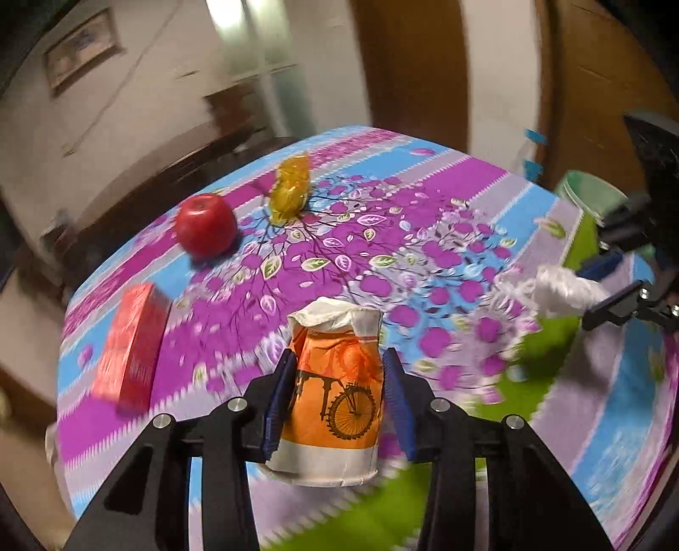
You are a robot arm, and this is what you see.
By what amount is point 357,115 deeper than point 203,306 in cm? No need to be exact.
around 148 centimetres
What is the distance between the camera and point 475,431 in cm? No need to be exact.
around 6 centimetres
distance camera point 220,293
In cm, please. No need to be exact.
around 22 centimetres
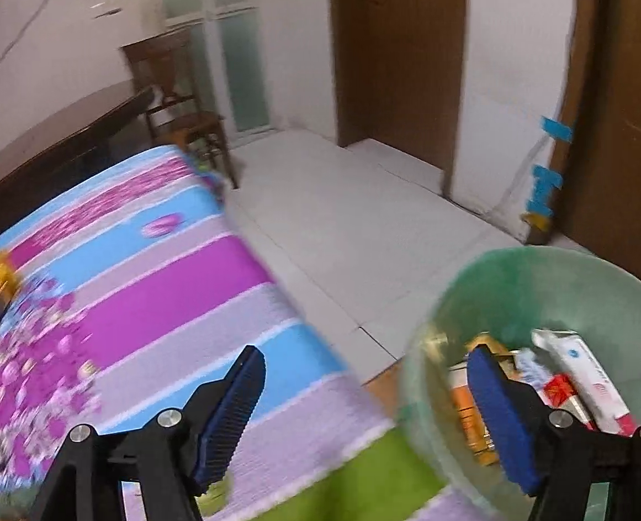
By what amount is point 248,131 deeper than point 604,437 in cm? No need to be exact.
around 208 centimetres
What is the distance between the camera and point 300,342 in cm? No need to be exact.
around 19 centimetres
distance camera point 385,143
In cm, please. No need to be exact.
around 182 centimetres
